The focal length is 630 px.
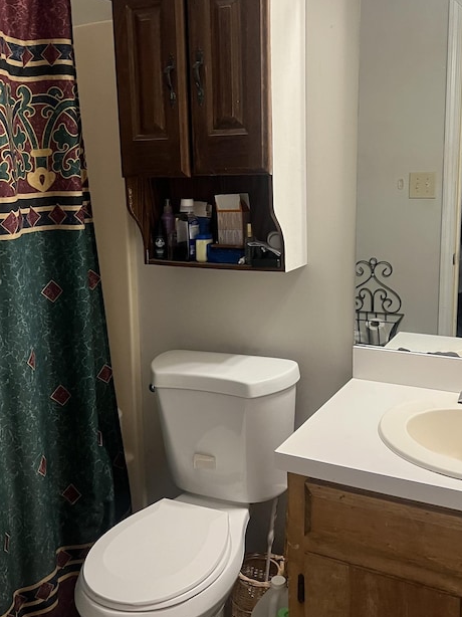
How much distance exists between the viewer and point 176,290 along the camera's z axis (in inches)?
81.3

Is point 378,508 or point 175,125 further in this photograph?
point 175,125

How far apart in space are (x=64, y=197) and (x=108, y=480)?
0.87 m

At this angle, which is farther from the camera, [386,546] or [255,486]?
[255,486]

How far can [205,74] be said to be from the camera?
1.61 m

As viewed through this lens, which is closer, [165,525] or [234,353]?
[165,525]

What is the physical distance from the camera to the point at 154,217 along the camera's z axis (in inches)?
76.3

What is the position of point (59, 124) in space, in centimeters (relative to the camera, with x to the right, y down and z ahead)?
(-48, -51, 175)

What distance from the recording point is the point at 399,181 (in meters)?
1.64

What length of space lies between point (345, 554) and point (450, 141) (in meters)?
1.01

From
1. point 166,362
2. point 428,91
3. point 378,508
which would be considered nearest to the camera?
point 378,508

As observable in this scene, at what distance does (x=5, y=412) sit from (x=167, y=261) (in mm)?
607

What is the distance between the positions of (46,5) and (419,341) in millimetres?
1365

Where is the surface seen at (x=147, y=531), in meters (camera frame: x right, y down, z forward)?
(-0.22, 0.58, 1.68)

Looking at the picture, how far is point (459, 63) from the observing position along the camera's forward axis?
152cm

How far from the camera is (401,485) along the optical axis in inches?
48.2

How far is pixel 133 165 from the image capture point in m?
1.76

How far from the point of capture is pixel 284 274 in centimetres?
187

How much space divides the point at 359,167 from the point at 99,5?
39.7 inches

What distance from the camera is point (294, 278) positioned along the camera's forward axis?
186 centimetres

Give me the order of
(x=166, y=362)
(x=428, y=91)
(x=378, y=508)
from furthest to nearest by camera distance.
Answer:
(x=166, y=362), (x=428, y=91), (x=378, y=508)

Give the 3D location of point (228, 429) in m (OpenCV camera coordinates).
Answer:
(-0.01, 0.34, 1.78)

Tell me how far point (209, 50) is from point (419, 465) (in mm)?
1108
